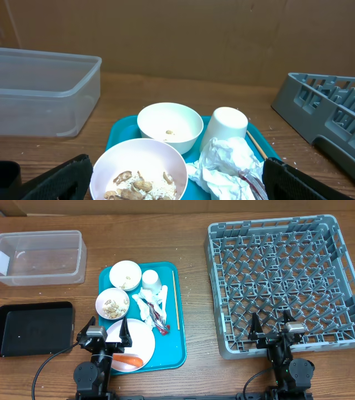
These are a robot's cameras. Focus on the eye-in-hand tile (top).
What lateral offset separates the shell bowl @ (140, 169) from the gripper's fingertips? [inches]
left: 2.2 inches
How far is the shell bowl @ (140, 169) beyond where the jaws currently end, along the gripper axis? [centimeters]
12.6 centimeters
